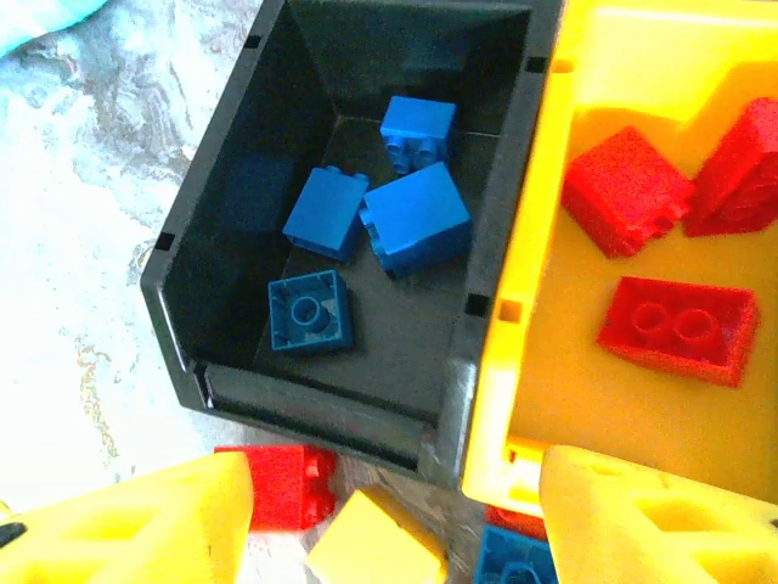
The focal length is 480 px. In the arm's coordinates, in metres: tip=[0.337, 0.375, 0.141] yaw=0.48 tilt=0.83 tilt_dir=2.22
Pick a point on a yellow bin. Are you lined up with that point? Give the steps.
Yellow bin: at (565, 366)
Going straight down, the gripper lands at: (437, 474)
Error right in the picture ≈ 0.053 m
Error up in the picture ≈ 0.042 m
Picture right, in the arm's axes = (cos(yaw), sin(yaw)) = (cos(0.48), sin(0.48)) = (0.887, 0.462)
Picture up, in the arm's axes = (-sin(yaw), cos(yaw)) = (-0.462, 0.887)
Move = error right × picture right + error up × picture up = 0.053 × (0.887, 0.462) + 0.042 × (-0.462, 0.887) = (0.028, 0.062) m
Target = tip + move = (0.337, 0.375) + (0.028, 0.062) = (0.365, 0.437) m
Length of the move = √(0.028² + 0.062²) = 0.068 m
Lined up (within 0.02 m)? 0.068 ≥ 0.02, so no
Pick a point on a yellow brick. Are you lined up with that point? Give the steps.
Yellow brick: at (371, 549)
Going straight down, the gripper lands at: (437, 474)
Error right in the picture ≈ -0.026 m
Error up in the picture ≈ -0.025 m
Picture right, in the arm's axes = (cos(yaw), sin(yaw)) = (cos(0.48), sin(0.48)) = (0.887, 0.462)
Picture up, in the arm's axes = (-sin(yaw), cos(yaw)) = (-0.462, 0.887)
Move = error right × picture right + error up × picture up = -0.026 × (0.887, 0.462) + (-0.025) × (-0.462, 0.887) = (-0.012, -0.034) m
Target = tip + move = (0.337, 0.375) + (-0.012, -0.034) = (0.325, 0.341) m
Length of the move = √((-0.012)² + (-0.034)²) = 0.036 m
Lined up (within 0.02 m)? 0.036 ≥ 0.02, so no
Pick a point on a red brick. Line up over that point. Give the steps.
Red brick: at (277, 484)
Going straight down, the gripper lands at: (437, 474)
Error right in the picture ≈ -0.063 m
Error up in the picture ≈ -0.003 m
Picture right, in the arm's axes = (cos(yaw), sin(yaw)) = (cos(0.48), sin(0.48)) = (0.887, 0.462)
Picture up, in the arm's axes = (-sin(yaw), cos(yaw)) = (-0.462, 0.887)
Move = error right × picture right + error up × picture up = -0.063 × (0.887, 0.462) + (-0.003) × (-0.462, 0.887) = (-0.054, -0.032) m
Target = tip + move = (0.337, 0.375) + (-0.054, -0.032) = (0.283, 0.343) m
Length of the move = √((-0.054)² + (-0.032)²) = 0.063 m
Already lined up (within 0.02 m)? 0.063 ≥ 0.02, so no
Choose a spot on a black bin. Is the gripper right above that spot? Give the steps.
Black bin: at (219, 243)
Going straight down, the gripper lands at: (437, 474)
Error right in the picture ≈ -0.081 m
Error up in the picture ≈ 0.087 m
Picture right, in the arm's axes = (cos(yaw), sin(yaw)) = (cos(0.48), sin(0.48)) = (0.887, 0.462)
Picture up, in the arm's axes = (-sin(yaw), cos(yaw)) = (-0.462, 0.887)
Move = error right × picture right + error up × picture up = -0.081 × (0.887, 0.462) + 0.087 × (-0.462, 0.887) = (-0.112, 0.040) m
Target = tip + move = (0.337, 0.375) + (-0.112, 0.040) = (0.225, 0.415) m
Length of the move = √((-0.112)² + 0.040²) = 0.119 m
Lined up (within 0.02 m)? 0.119 ≥ 0.02, so no
